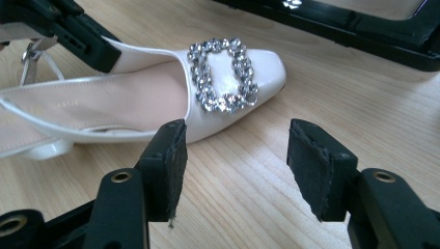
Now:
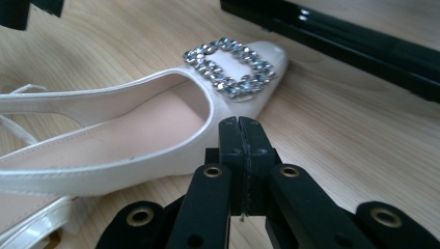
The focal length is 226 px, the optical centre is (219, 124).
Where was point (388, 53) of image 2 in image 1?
[319, 15]
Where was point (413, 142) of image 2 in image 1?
[333, 75]
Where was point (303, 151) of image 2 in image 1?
hidden
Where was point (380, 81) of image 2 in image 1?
[315, 37]
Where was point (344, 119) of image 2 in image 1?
[287, 65]
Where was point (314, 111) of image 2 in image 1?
hidden
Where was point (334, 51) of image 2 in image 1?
[282, 18]
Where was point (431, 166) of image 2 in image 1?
[343, 88]
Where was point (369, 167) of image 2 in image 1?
[302, 94]
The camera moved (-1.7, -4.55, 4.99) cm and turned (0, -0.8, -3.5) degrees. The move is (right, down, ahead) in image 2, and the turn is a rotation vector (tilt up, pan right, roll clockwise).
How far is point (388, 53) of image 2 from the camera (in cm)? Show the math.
In image 1: (319, 15)
Lens distortion: small
Corrected for the turn = (319, 15) rotated by (0, 0.8, 3.5) degrees = (329, 21)
Parallax in x = 329 - 388 = -59 px
Pixels from centre = 329 - 219 = 110 px
Depth = (focal length · move right - pixels from centre · move ahead) / parallax = (226 · (-1.7) - 110 · 4.99) / (-59) = (-384.2 - 548.9) / (-59) = -933.1 / (-59) = 15.8 cm
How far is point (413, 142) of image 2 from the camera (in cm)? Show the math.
In image 1: (333, 75)
Lens distortion: small
Corrected for the turn = (333, 75) rotated by (0, 0.8, 3.5) degrees = (340, 82)
Parallax in x = 340 - 413 = -73 px
Pixels from centre = 340 - 219 = 121 px
Depth = (focal length · move right - pixels from centre · move ahead) / parallax = (226 · (-1.7) - 121 · 4.99) / (-73) = (-384.2 - 603.79) / (-73) = -987.99 / (-73) = 13.5 cm
